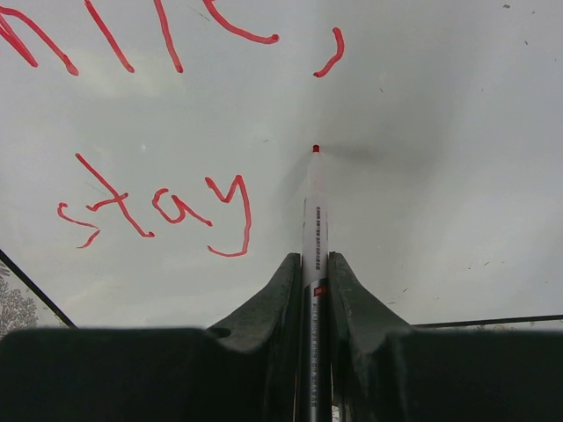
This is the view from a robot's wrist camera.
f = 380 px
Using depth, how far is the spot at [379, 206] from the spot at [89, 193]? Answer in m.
0.161

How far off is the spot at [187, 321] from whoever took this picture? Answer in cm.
30.0

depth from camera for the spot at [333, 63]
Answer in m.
0.159

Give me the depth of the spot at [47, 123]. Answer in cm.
19.1

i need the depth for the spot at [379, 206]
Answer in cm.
20.8

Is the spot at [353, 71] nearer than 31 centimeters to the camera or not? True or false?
true

